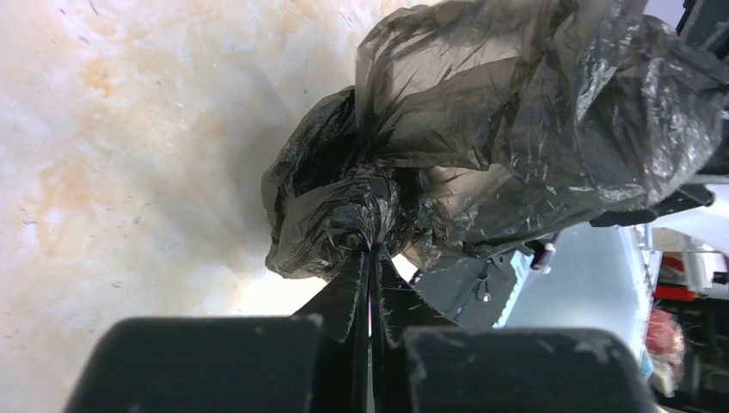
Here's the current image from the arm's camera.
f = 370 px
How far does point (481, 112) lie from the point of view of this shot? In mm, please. 110
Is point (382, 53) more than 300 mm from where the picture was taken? No
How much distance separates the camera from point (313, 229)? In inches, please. 5.3
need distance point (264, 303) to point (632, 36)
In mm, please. 193
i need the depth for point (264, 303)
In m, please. 0.205
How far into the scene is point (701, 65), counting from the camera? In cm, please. 9.4
